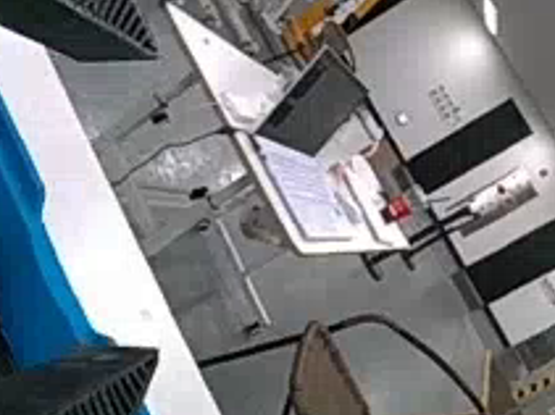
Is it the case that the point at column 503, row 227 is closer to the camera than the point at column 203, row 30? no
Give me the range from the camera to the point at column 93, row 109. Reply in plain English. Seen from the camera, the point at column 93, row 109 lies at a depth of 2.22m.
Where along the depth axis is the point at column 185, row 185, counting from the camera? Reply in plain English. From where the picture was taken, the point at column 185, row 185 is about 2.63m away.
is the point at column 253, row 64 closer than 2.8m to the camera yes
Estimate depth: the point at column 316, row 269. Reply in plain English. The distance from the camera to the point at column 316, row 269 is 3.57m.
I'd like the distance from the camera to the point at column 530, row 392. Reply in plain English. The point at column 530, row 392 is at a depth of 7.14m.
